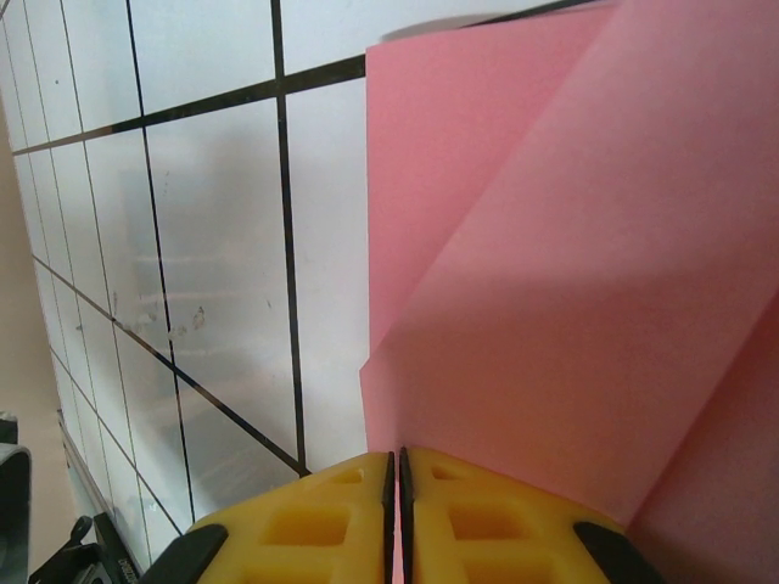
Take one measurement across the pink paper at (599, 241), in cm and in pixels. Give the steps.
True span ≈ 3.6 cm
Edges: (497, 176), (748, 335)
Span in pixels = √((748 - 497)² + (335 - 176)²) = 297 px
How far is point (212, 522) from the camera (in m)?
0.07
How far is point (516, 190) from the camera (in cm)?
6.8
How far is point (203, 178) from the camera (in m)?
0.15
